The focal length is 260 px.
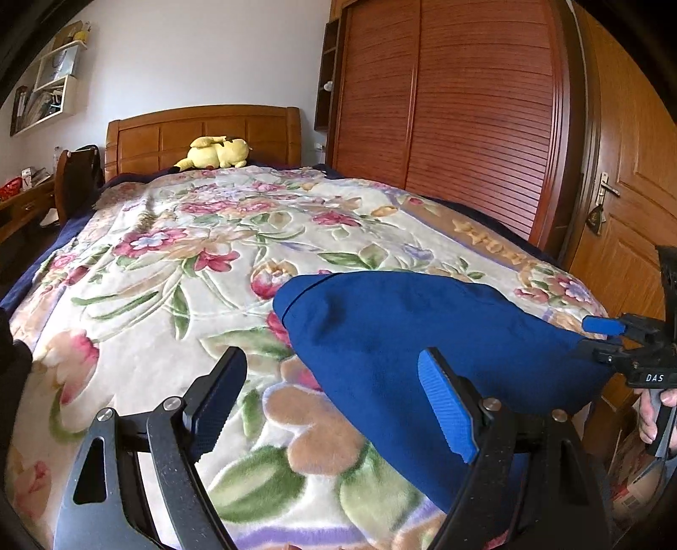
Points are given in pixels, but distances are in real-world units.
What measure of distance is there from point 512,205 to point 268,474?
0.942 metres

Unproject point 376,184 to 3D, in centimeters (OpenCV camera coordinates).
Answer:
(17.0, -38.2, 94.0)

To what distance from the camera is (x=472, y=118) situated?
71.5 centimetres

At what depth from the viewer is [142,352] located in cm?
24.6

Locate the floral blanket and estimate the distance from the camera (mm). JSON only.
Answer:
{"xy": [178, 296], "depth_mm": 351}

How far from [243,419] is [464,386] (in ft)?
0.637

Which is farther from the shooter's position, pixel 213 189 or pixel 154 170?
pixel 154 170

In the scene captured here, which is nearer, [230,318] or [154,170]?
[230,318]

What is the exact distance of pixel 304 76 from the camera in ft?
4.988

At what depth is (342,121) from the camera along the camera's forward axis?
1421 mm

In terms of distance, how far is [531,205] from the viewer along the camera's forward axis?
636mm

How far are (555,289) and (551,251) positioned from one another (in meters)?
0.384

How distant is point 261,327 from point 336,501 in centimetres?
22.7

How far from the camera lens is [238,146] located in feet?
4.303

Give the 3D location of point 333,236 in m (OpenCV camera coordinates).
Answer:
(0.002, -0.112, 0.605)

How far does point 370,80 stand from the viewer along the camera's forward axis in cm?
110.9

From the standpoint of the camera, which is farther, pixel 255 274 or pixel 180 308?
pixel 255 274

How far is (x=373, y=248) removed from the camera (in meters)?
0.561
